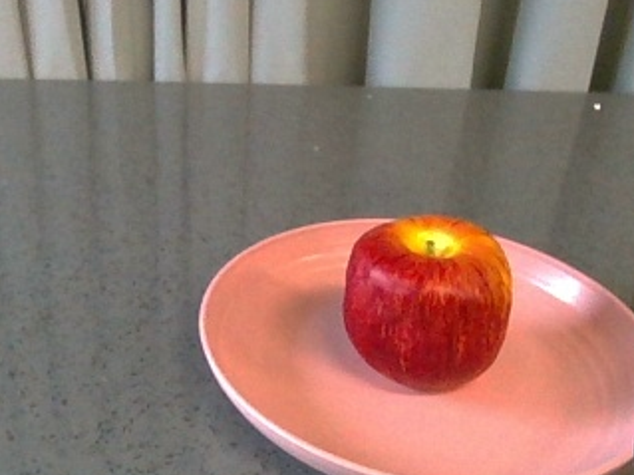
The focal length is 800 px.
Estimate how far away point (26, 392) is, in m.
0.343
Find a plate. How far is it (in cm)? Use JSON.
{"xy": [279, 366], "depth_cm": 35.2}
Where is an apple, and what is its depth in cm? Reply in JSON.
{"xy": [428, 301], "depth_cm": 30.2}
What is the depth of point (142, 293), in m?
0.414
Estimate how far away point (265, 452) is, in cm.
31.4
